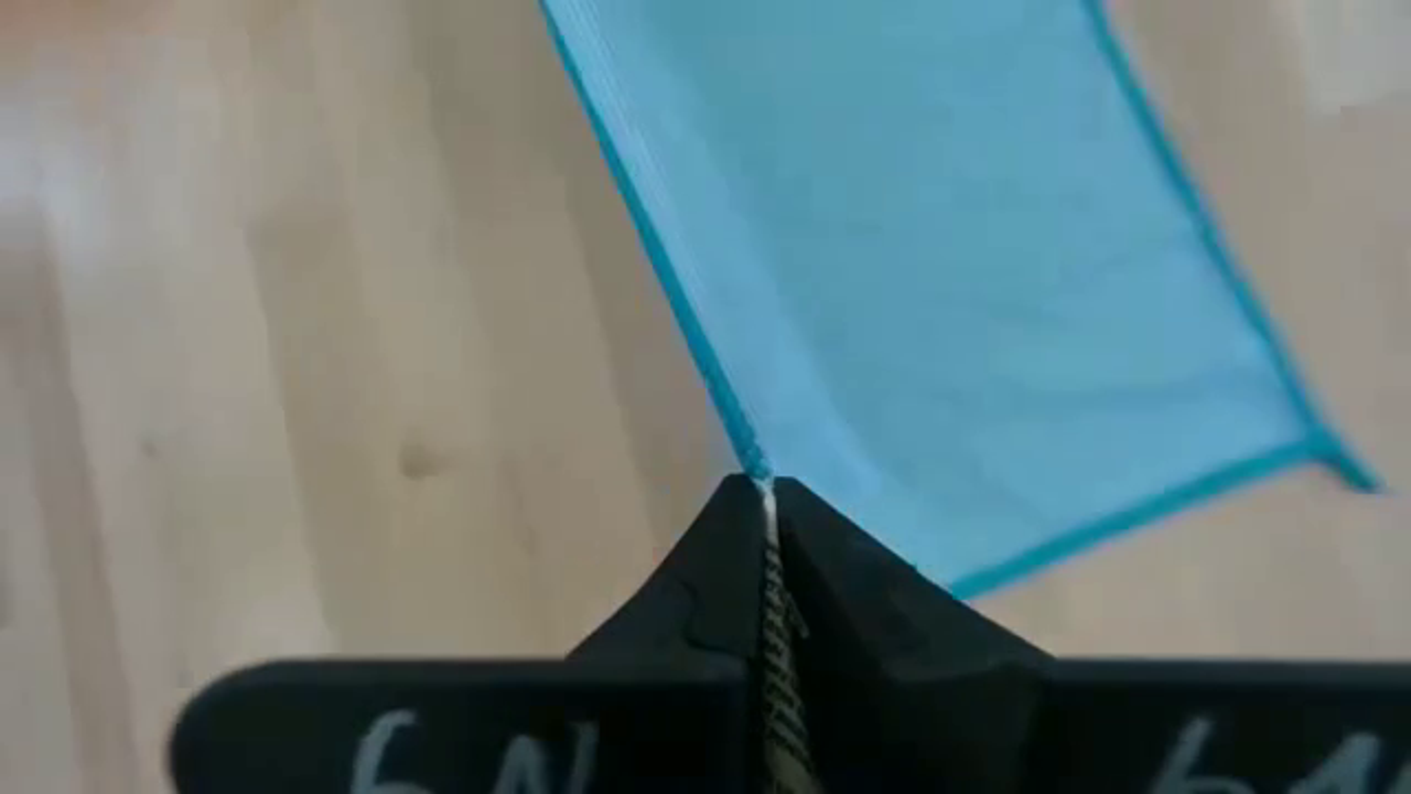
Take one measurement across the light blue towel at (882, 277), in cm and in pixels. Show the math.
Actual size: about 19.4 cm
Opposite edges: (697, 360), (1170, 149)
Size in pixels = sqrt((1170 - 697)^2 + (360 - 149)^2) = 518 px
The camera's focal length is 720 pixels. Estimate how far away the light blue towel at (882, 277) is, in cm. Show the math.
Depth = focal length * actual size / size in pixels = 720 * 19.4 / 518 = 27.0 cm
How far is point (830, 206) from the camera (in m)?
0.280
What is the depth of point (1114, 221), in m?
0.265
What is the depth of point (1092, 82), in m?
0.271
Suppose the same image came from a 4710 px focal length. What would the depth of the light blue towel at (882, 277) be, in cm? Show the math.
Depth = focal length * actual size / size in pixels = 4710 * 19.4 / 518 = 176.4 cm
